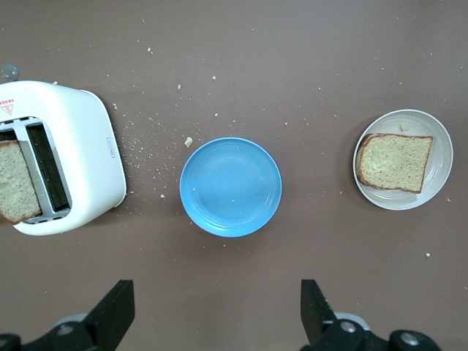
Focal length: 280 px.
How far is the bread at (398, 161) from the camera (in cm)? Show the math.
True size ≈ 13.6 cm
Edges: (356, 156), (425, 165)
Size in pixels = √((425 - 356)² + (165 - 156)²) = 70 px
Depth = focal length × true size / size in pixels = 280 × 13.6 / 70 = 54.4 cm
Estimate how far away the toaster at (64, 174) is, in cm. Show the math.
True size ≈ 21.1 cm
Edges: (49, 83), (74, 228)
Size in pixels = √((74 - 49)² + (228 - 83)²) = 147 px
Depth = focal length × true size / size in pixels = 280 × 21.1 / 147 = 40.2 cm
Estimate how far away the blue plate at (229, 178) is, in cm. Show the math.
True size ≈ 19.6 cm
Edges: (180, 187), (281, 187)
Size in pixels = 281 - 180 = 101 px
Depth = focal length × true size / size in pixels = 280 × 19.6 / 101 = 54.3 cm
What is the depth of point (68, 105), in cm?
40.9
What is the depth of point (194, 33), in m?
0.522
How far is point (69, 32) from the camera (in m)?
0.517
